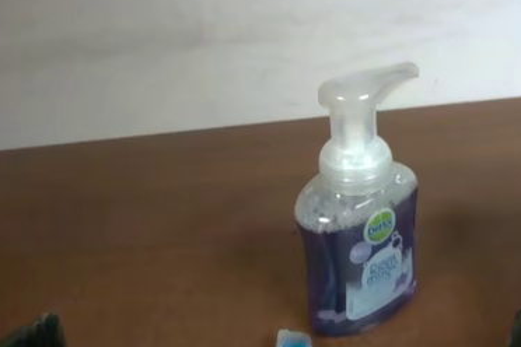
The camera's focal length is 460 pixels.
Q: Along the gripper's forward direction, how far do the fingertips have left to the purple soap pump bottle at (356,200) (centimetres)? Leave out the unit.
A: 15.2
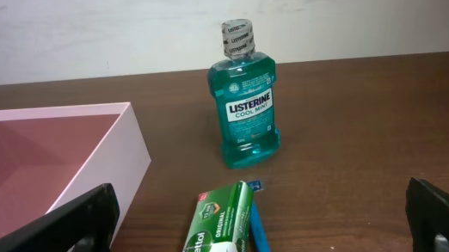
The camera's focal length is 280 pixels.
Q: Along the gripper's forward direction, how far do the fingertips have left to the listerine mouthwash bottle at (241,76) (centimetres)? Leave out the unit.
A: 20.0
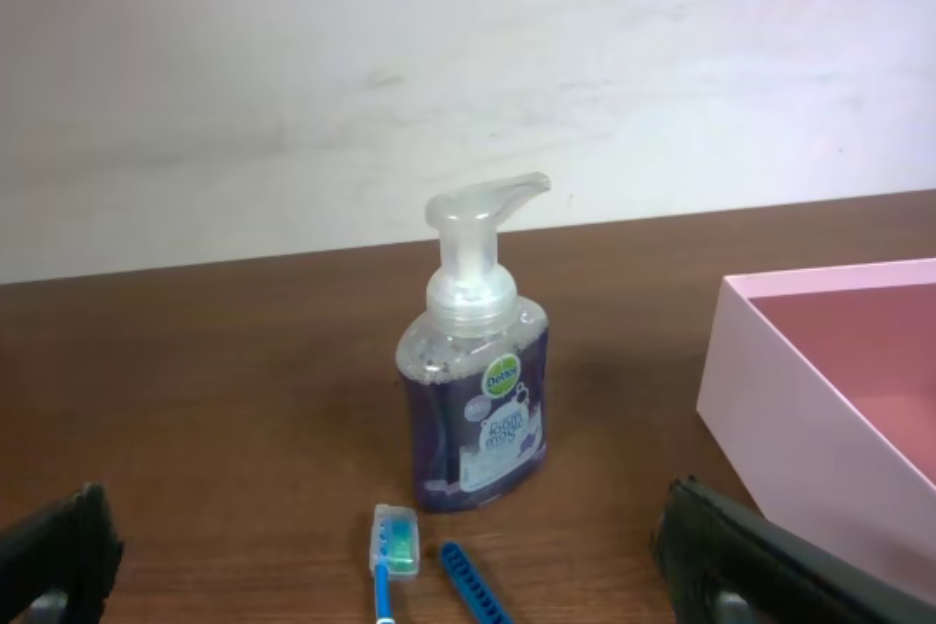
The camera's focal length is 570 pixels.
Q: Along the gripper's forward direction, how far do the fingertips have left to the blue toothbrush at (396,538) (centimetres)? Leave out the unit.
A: 13.0
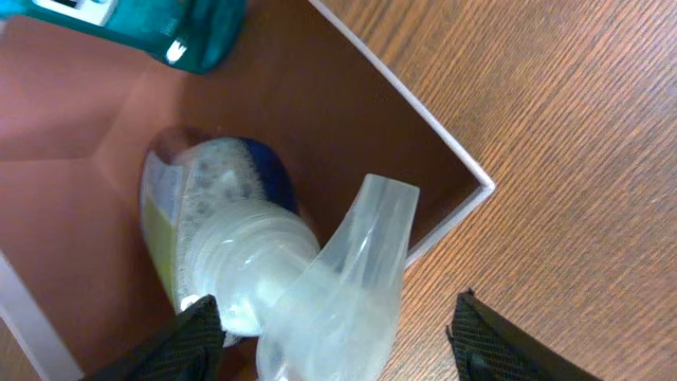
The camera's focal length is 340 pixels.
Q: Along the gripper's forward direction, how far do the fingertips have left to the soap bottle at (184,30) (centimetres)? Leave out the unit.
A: 11.6
